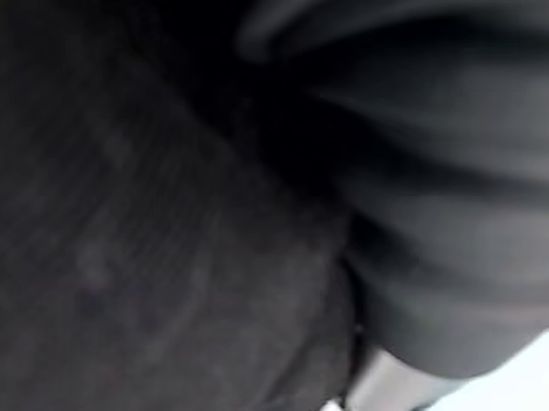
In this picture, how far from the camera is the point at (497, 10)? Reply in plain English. The distance between the lens and the point at (497, 10) is 5.8 cm.
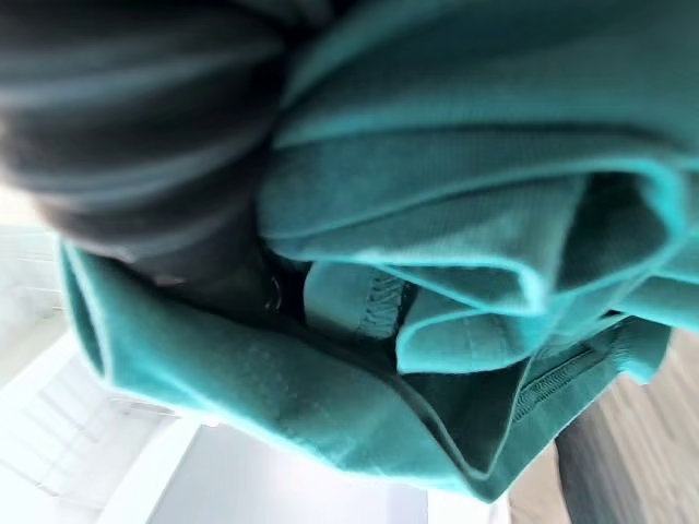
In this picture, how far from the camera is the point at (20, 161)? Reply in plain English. The distance between the lens and the point at (20, 161) is 4.5 cm.
